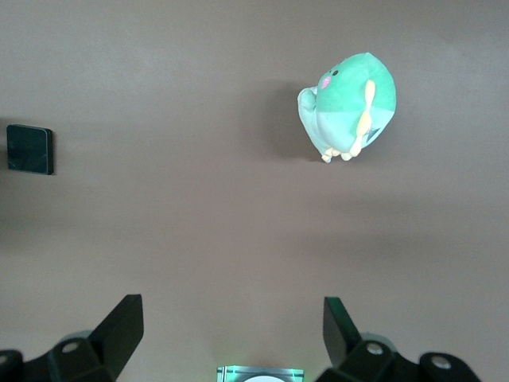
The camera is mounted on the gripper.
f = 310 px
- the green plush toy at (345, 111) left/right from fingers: right 12.6 centimetres
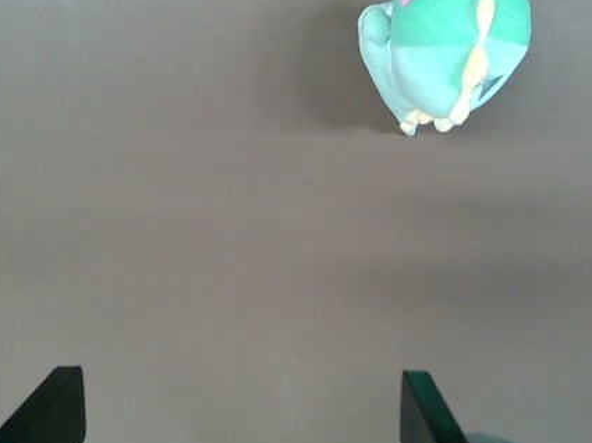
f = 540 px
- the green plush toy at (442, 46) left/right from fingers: right 12.7 centimetres
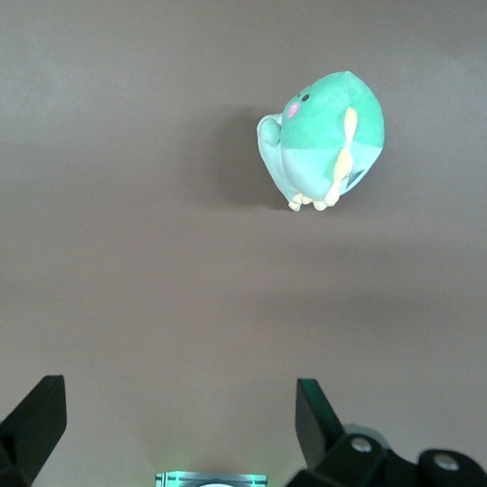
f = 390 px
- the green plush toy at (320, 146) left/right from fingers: right 11.9 centimetres
